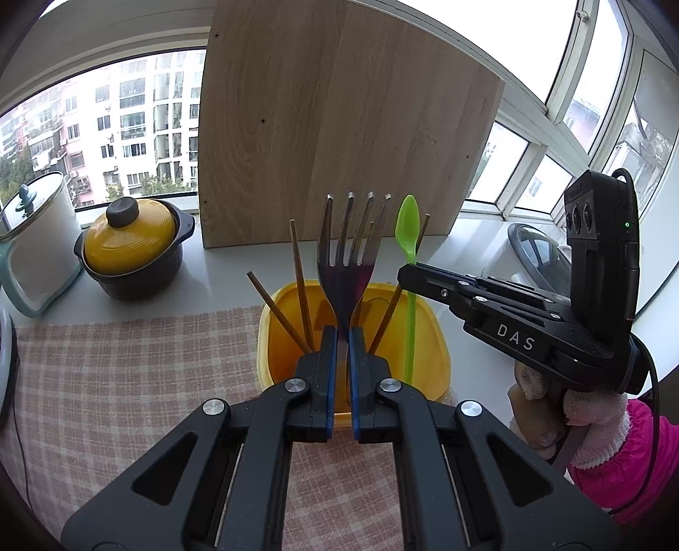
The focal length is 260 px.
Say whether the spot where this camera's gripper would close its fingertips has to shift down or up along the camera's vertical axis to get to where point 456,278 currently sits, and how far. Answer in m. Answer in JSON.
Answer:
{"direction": "up", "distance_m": 0.028}

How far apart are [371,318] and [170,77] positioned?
0.474 meters

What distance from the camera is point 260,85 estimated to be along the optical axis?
267mm

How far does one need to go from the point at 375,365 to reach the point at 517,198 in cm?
98.0

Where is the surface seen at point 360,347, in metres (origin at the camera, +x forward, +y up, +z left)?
(0.103, -0.032, -0.008)

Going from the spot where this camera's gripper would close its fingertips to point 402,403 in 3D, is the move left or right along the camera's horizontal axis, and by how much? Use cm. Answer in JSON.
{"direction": "right", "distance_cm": 1.9}

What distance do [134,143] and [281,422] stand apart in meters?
0.515

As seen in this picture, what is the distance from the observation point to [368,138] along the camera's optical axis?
0.379 metres

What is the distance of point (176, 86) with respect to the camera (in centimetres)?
28.8

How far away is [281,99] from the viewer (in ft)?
0.958

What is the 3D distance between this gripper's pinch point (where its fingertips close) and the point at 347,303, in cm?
1.7

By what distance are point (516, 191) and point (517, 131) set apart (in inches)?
9.98

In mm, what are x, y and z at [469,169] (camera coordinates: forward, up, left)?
(502, 218, -285)

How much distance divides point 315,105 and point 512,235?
0.390 meters

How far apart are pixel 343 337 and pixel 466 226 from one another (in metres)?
0.693

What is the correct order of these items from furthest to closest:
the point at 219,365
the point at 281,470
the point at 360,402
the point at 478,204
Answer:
the point at 478,204 > the point at 219,365 > the point at 360,402 > the point at 281,470

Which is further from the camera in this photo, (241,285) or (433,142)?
(433,142)

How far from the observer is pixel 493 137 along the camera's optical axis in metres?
0.618

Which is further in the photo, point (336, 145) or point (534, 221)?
point (534, 221)

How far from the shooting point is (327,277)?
0.138 meters

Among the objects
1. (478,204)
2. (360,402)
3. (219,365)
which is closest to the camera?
(360,402)

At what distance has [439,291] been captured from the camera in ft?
0.515

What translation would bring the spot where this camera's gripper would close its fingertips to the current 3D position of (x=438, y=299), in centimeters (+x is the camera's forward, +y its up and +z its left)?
(2.8, 1.5, -6.3)

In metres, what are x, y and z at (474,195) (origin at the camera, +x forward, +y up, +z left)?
(0.787, 0.247, -0.456)

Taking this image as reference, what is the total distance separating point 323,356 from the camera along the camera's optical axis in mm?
94

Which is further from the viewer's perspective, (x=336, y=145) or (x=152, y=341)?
(x=336, y=145)

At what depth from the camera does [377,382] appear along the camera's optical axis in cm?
8.4
